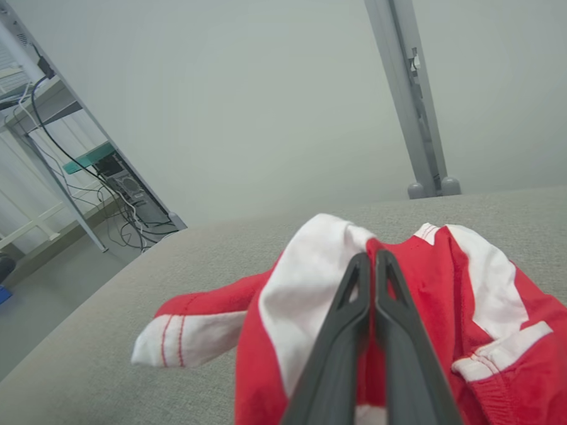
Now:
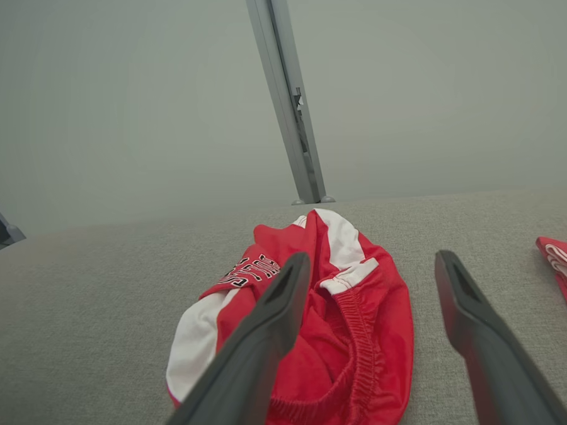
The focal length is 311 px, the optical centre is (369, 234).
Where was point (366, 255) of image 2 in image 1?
[531, 313]
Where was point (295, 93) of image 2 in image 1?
[410, 55]
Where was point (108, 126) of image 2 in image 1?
[230, 119]
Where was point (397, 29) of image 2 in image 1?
out of view
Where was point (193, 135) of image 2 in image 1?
[304, 118]
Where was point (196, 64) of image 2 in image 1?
[300, 39]
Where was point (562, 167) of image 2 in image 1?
out of view
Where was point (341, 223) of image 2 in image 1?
[489, 254]
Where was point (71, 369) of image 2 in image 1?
[183, 417]
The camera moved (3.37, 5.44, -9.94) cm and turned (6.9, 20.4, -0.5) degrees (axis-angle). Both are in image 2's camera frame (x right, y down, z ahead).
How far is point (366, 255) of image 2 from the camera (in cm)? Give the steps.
Same point in image 1: (531, 313)
Lens distortion: small
Without the rotation = (531, 313) rotated by (-6.9, -20.4, 0.5) degrees = (410, 344)
Disparity in y = 344 − 255 = 89 px
Pixels from centre = 344 − 234 = 110 px
Depth = (focal length × move down − pixels from centre × move ahead) ÷ disparity = (311 × 5.44 − 110 × (-9.94)) ÷ 89 = (1691.84 − (-1093.4)) ÷ 89 = 2785.24 ÷ 89 = 31.3 cm
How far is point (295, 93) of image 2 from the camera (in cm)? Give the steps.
Same point in image 1: (410, 55)
Lens distortion: small
Without the rotation = (410, 55) rotated by (-6.9, -20.4, 0.5) degrees = (300, 100)
Disparity in y = 100 − 93 = 7 px, too small to triangulate
Depth by eye ≈ 67.9 cm
